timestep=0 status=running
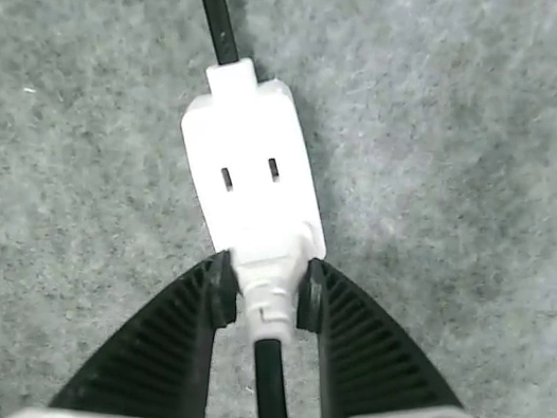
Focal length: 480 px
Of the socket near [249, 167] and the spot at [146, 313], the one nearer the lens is the spot at [146, 313].
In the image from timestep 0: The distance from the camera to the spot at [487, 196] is 16.4cm.
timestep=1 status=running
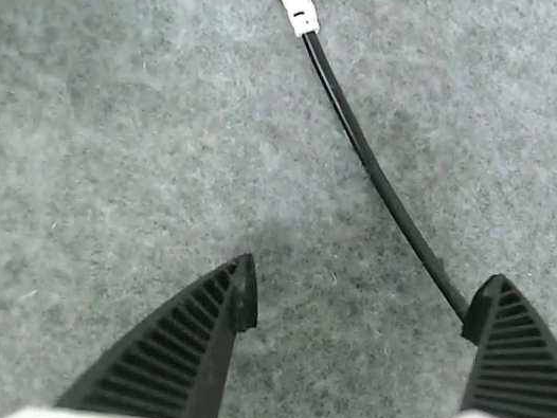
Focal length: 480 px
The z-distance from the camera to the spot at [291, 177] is 16.5cm.
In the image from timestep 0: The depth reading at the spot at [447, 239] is 17.1cm.
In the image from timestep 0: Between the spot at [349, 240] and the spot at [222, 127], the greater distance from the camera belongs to the spot at [349, 240].
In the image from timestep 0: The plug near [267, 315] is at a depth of 11.9cm.
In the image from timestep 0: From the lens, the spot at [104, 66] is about 13.1cm away.
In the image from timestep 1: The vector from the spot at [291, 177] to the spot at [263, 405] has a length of 7.4cm.
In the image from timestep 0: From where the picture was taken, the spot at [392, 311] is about 17.9cm away.
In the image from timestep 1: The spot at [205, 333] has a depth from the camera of 10.0cm.
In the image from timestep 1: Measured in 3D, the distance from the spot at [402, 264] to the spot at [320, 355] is 4.3cm.
